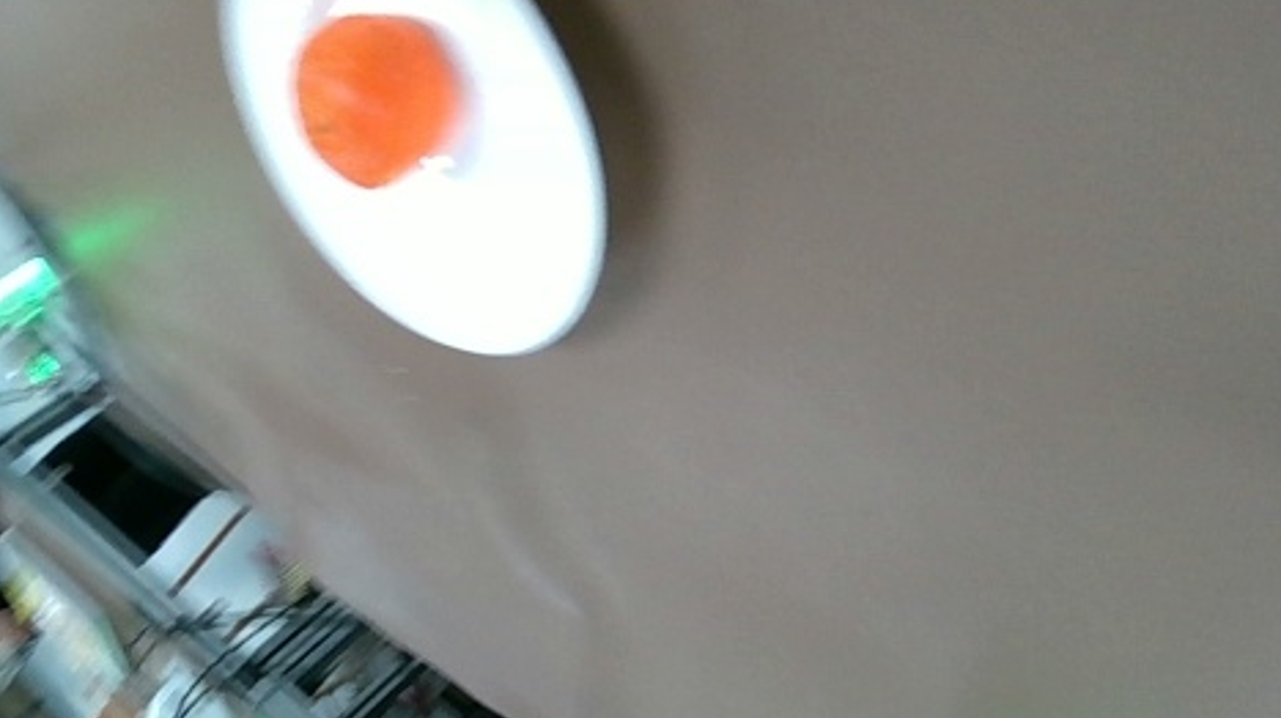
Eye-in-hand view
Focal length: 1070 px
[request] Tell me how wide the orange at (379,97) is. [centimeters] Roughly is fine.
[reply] roughly 7 cm
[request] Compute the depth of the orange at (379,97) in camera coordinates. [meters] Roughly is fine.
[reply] roughly 0.44 m
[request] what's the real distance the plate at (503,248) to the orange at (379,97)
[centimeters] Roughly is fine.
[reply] roughly 9 cm
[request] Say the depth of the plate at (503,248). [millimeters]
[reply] roughly 494 mm
